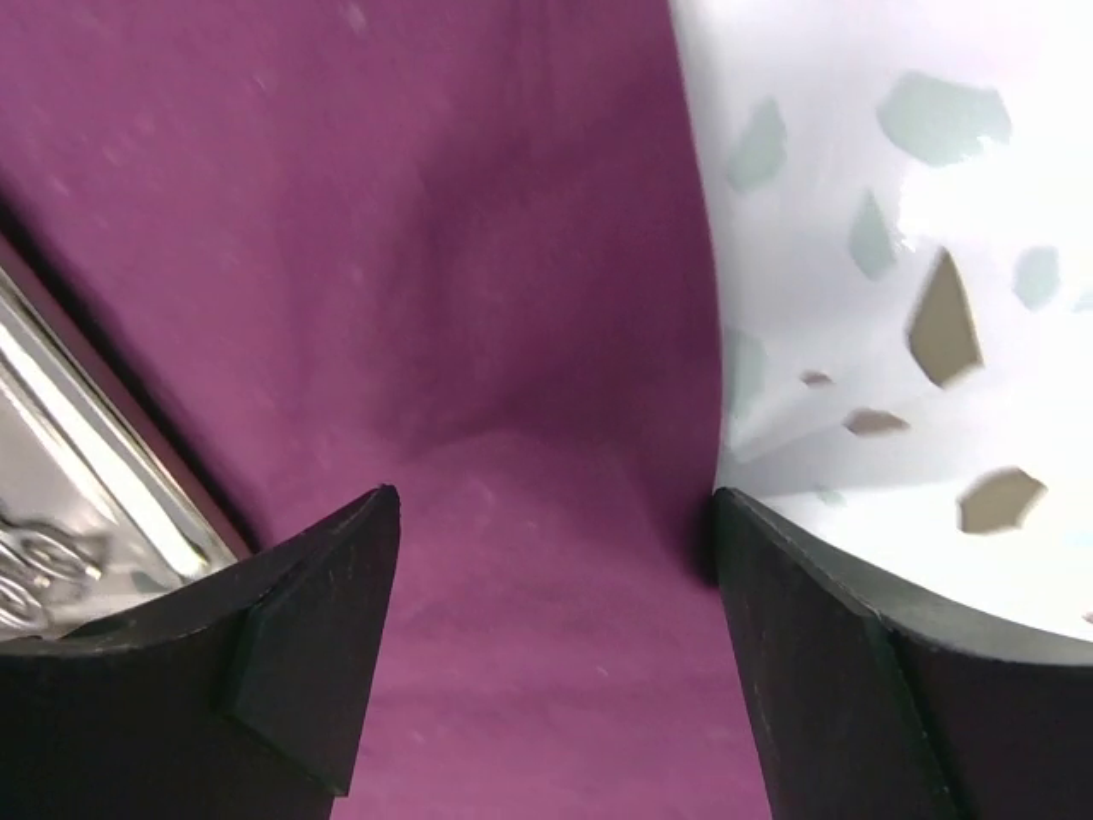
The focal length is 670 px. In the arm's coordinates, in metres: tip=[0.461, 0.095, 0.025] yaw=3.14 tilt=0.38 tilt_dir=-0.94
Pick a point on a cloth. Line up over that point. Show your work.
Cloth: at (385, 238)
Going straight down, the gripper lands at: (564, 473)
Gap right in the image ≈ -0.036 m
Gap up in the image ≈ 0.054 m
Image right, in the arm's axes = (cos(yaw), sin(yaw)) = (cos(3.14), sin(3.14)) = (-1.000, 0.002)
Image up, in the arm's axes = (-sin(yaw), cos(yaw)) = (-0.002, -1.000)
Move = gap right × image right + gap up × image up = -0.036 × (-1.000, 0.002) + 0.054 × (-0.002, -1.000) = (0.036, -0.054) m
New position = tip + move = (0.461, 0.095) + (0.036, -0.054) = (0.497, 0.041) m
Distance to move = √(0.036² + (-0.054)²) = 0.065 m
Lined up before the move (within 0.02 m)? 0.065 ≥ 0.02, so no
